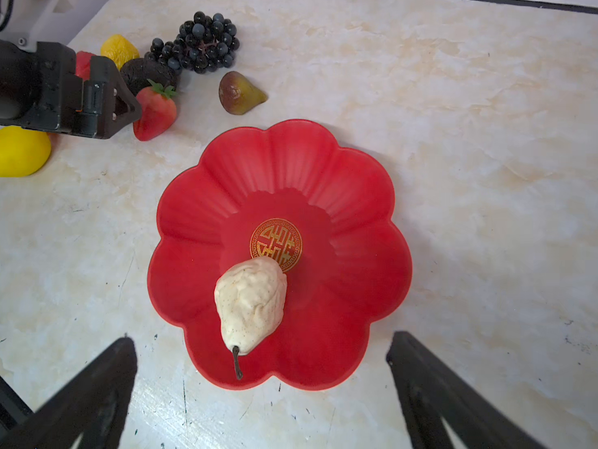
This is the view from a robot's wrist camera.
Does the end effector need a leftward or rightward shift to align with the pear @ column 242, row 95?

The pear @ column 242, row 95? left.

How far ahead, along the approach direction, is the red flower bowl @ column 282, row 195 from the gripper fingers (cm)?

It's 23.9 cm.

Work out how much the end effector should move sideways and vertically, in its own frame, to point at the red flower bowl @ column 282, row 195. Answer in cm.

It's 2.1 cm right and 6.2 cm down.

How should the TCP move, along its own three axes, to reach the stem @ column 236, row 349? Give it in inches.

It's 0.9 in left, 4.2 in down and 3.0 in forward in the gripper's frame.

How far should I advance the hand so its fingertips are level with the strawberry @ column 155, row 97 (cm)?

The strawberry @ column 155, row 97: 33.4 cm.

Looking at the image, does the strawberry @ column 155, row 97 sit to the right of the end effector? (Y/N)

N

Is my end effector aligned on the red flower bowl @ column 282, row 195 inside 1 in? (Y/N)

N

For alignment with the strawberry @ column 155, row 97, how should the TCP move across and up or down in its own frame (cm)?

It's 15.3 cm left and 3.2 cm up.

